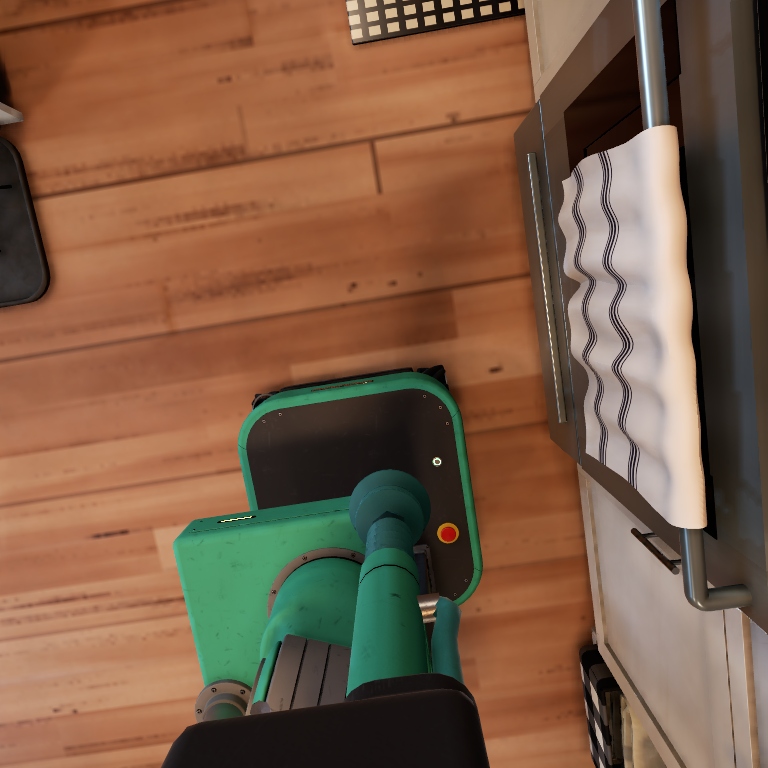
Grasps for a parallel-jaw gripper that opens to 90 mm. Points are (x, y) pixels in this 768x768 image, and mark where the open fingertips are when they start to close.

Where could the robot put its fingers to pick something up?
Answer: [[436, 536], [460, 530]]

